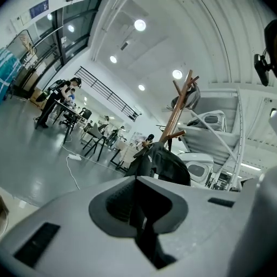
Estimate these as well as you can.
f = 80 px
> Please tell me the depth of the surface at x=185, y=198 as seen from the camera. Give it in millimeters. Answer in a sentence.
From the viewpoint of this photo, the surface at x=185, y=198 is 53 mm away.
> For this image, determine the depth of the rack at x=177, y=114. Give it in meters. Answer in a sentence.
The rack at x=177, y=114 sits 0.387 m from the camera.
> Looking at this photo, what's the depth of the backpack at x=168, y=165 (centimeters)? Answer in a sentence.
The distance between the lens and the backpack at x=168, y=165 is 31.2 cm.
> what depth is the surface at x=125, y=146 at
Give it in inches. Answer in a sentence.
The surface at x=125, y=146 has a depth from the camera of 79.6 in.
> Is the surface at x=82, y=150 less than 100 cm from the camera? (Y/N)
N
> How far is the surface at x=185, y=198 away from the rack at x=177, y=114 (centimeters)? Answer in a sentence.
In the real scene, the surface at x=185, y=198 and the rack at x=177, y=114 are separated by 40.8 cm, point to point.
